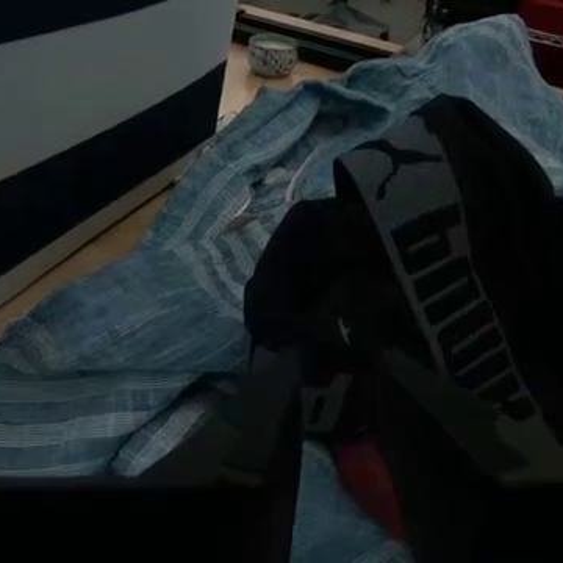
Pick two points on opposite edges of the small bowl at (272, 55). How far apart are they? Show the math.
Actual size ~ 5.8 cm
Edge pixels: (249, 55), (297, 55)
Size in pixels = 297 - 249 = 48 px
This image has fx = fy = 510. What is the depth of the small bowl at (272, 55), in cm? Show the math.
Distance = focal length * actual size / size in pixels = 510 * 5.8 / 48 = 61.6 cm
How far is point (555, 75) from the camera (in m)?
1.802
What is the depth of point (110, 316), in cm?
15.9
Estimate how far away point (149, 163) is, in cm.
35.6
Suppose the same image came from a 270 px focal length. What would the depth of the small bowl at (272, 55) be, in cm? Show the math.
Distance = focal length * actual size / size in pixels = 270 * 5.8 / 48 = 32.6 cm
